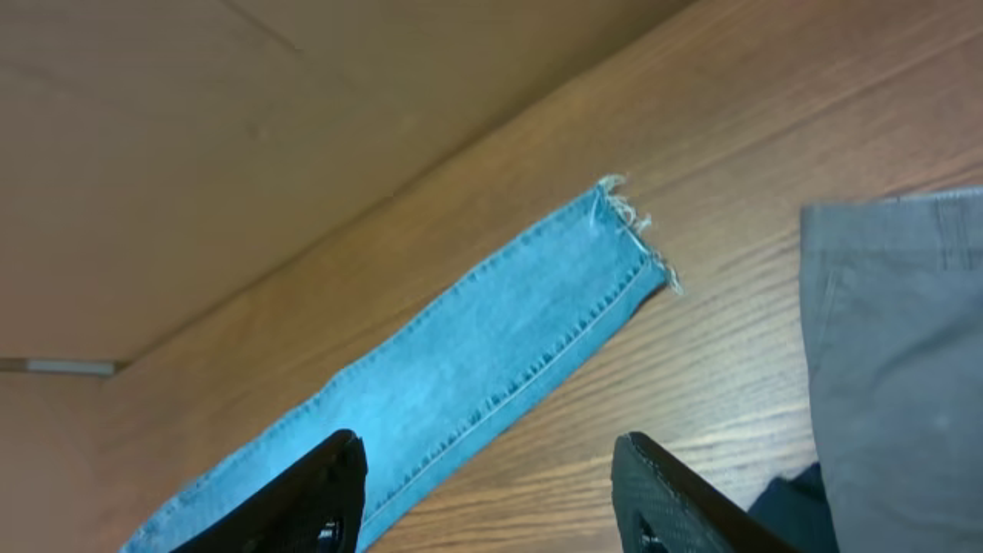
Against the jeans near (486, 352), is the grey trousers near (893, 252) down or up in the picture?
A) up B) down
A)

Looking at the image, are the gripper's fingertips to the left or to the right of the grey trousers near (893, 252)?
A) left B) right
A)

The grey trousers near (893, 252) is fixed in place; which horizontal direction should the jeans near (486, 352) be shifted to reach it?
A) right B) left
A)

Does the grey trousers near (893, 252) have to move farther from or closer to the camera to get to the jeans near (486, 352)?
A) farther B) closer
A)

